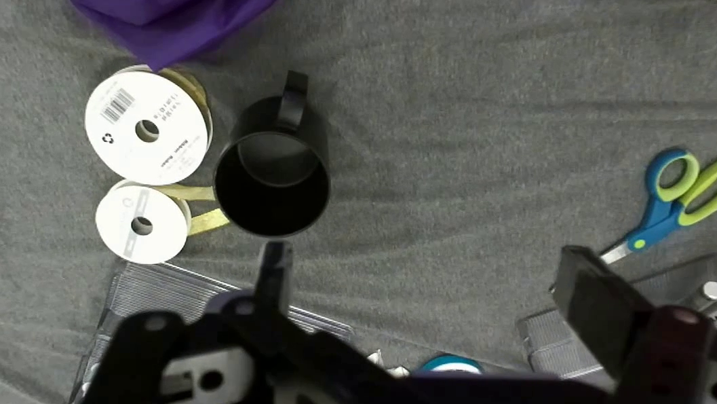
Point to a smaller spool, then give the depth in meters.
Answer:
[165,229], 0.458 meters

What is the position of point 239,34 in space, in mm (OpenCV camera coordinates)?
(-94, -133, 393)

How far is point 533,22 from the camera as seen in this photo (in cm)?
40.0

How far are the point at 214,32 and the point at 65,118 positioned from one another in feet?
0.642

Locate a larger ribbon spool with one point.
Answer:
[167,149]

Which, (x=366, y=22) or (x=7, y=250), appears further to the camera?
(x=7, y=250)

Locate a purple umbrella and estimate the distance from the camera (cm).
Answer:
[181, 3], 30.8 cm

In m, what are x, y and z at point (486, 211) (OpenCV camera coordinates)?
(0.122, 0.009, 0.482)

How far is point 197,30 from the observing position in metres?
0.314

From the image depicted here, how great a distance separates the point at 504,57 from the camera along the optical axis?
412 millimetres

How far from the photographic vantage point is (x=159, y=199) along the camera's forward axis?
443 mm

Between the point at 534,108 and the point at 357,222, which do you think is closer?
the point at 534,108

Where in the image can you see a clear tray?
(167, 293)

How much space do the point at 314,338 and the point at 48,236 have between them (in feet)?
1.568

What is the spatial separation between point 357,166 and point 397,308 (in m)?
0.173

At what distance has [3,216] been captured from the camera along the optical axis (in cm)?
46.1

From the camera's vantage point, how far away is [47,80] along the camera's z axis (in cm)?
40.4

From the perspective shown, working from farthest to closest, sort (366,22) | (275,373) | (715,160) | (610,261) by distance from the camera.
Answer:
1. (610,261)
2. (715,160)
3. (366,22)
4. (275,373)

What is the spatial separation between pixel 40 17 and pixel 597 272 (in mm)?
428

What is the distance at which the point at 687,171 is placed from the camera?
463 millimetres

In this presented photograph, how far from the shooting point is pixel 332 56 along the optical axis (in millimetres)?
404
